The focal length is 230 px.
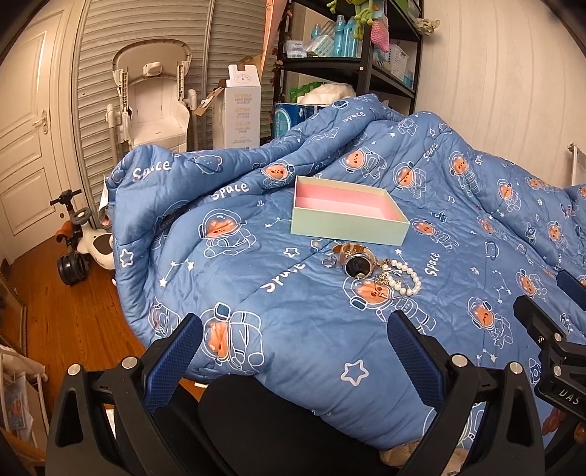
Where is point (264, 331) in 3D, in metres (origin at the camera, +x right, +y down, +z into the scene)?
(-0.030, 0.095, 0.221)

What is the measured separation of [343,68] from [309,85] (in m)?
0.877

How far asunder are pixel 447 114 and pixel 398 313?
1.601 meters

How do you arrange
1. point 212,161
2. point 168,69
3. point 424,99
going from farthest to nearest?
point 424,99
point 168,69
point 212,161

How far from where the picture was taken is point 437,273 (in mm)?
326

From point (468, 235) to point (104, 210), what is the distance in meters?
0.805

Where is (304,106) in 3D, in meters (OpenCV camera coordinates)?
(0.035, -0.428, 0.667)

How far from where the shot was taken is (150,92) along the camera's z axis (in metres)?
0.951

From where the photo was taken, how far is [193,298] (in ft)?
0.889

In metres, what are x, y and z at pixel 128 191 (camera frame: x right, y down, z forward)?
(-0.267, -0.077, 0.301)

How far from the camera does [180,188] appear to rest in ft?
1.112

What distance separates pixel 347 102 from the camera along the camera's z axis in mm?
619

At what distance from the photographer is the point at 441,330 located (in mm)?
226

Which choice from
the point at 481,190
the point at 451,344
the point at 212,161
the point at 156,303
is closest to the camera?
the point at 451,344

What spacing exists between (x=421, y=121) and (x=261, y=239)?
560mm

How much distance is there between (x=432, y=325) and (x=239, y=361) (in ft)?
0.764

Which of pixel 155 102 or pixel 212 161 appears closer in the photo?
pixel 212 161

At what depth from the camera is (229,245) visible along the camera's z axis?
1.053ft

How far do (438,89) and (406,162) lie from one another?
1.141 metres

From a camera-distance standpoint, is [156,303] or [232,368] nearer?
[232,368]

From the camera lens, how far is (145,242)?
319 mm

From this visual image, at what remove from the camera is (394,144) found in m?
0.509

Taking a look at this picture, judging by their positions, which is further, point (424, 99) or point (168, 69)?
point (424, 99)
